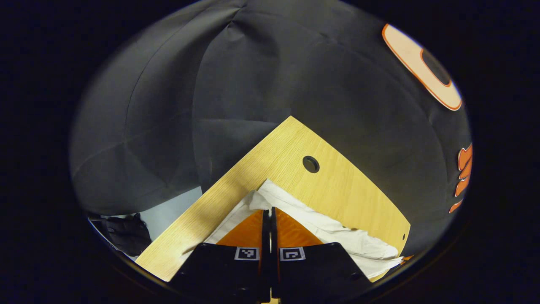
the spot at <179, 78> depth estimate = 0.201m.
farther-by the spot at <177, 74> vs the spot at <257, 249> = 0.126m.
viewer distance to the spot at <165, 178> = 0.448m.
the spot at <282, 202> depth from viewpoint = 0.246m.
